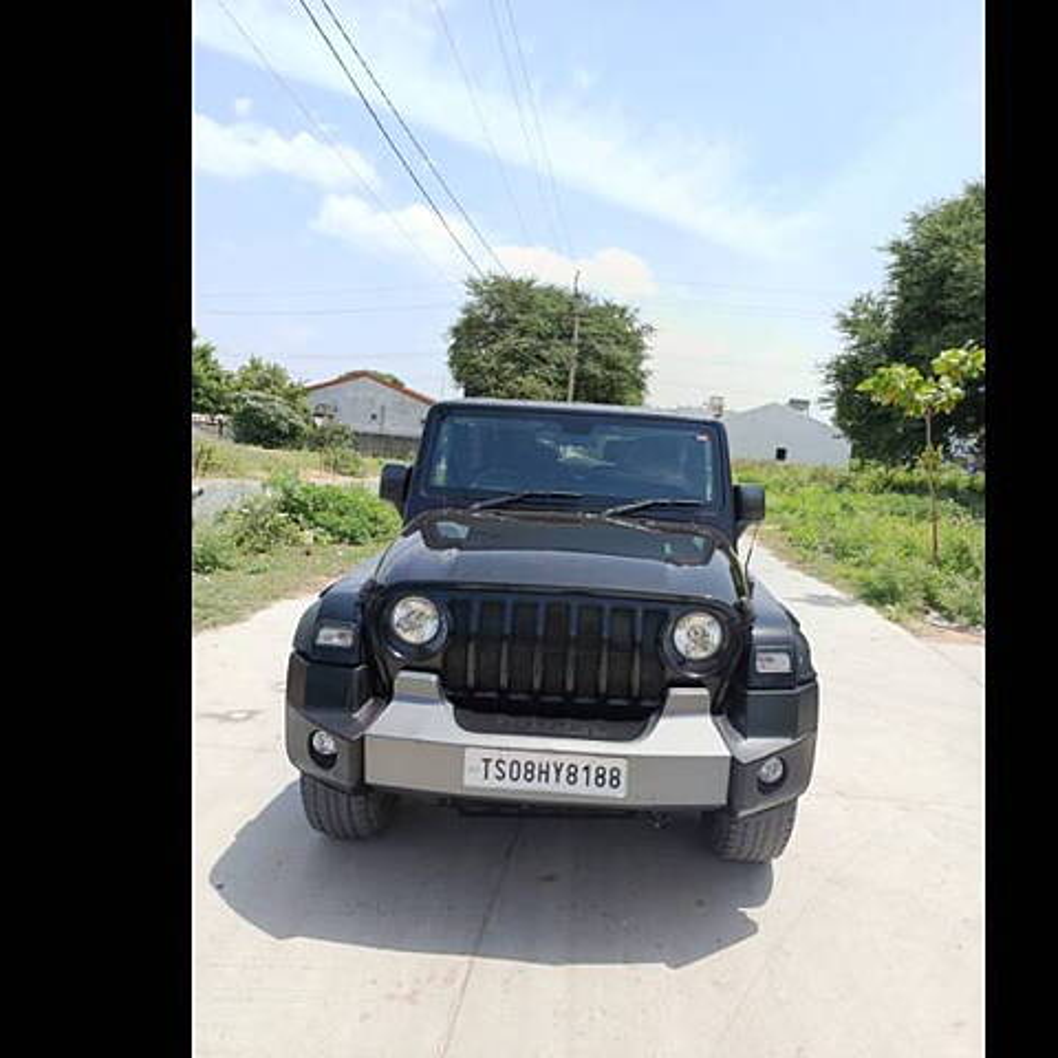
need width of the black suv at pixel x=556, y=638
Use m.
The true width of the black suv at pixel x=556, y=638 is 1.71 metres.
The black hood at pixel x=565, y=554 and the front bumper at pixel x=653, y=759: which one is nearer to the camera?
Comparing the black hood at pixel x=565, y=554 with the front bumper at pixel x=653, y=759, the nearer to the camera is the front bumper.
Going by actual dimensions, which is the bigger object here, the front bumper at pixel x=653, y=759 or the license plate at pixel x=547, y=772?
Comparing the real dimensions of the front bumper at pixel x=653, y=759 and the license plate at pixel x=547, y=772, the bigger is the front bumper.
